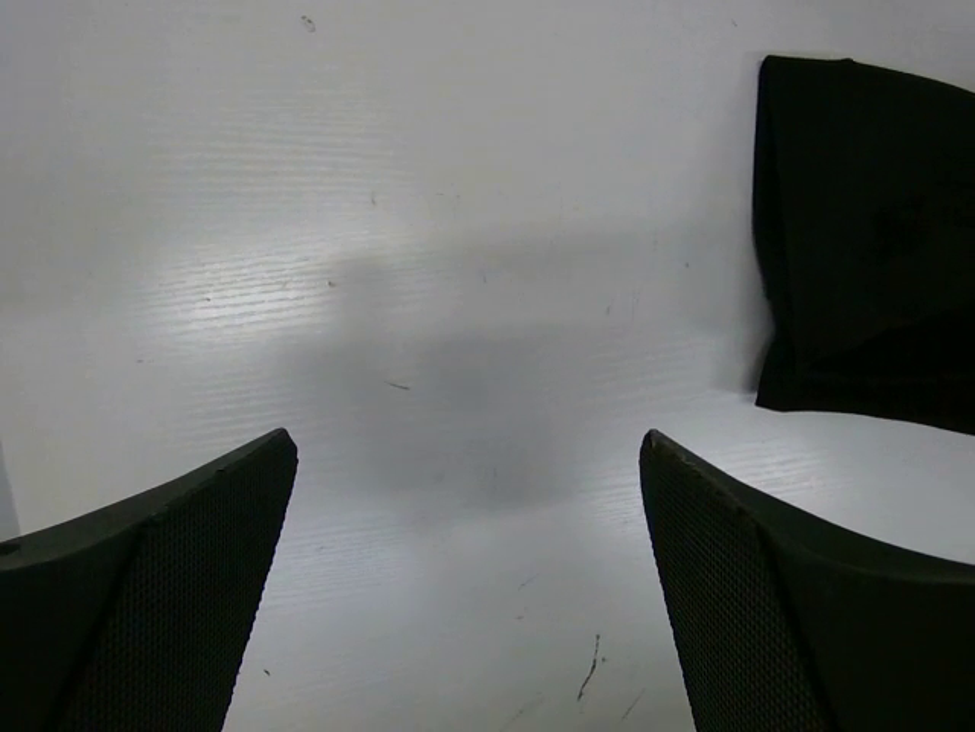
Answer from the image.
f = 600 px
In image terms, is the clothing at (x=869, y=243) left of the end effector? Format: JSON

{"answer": false}

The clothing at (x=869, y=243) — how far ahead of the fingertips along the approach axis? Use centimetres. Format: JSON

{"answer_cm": 18.4}

